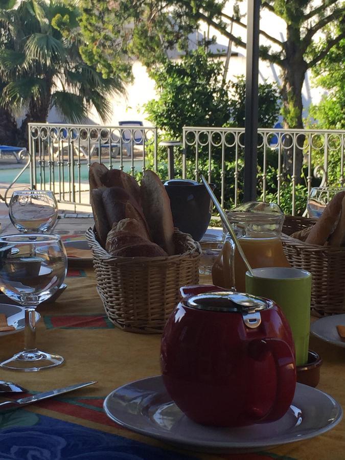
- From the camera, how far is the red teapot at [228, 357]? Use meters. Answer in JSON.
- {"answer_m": 0.94}
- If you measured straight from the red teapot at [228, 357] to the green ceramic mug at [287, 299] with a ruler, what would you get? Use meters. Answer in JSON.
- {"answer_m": 0.20}
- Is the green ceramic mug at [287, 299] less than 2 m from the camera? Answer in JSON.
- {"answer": true}
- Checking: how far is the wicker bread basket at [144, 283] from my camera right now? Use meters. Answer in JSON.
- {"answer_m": 1.33}
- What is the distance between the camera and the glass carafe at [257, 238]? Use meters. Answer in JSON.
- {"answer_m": 1.35}
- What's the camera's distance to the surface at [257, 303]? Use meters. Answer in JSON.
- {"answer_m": 0.95}
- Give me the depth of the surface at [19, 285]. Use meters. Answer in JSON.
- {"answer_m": 1.18}
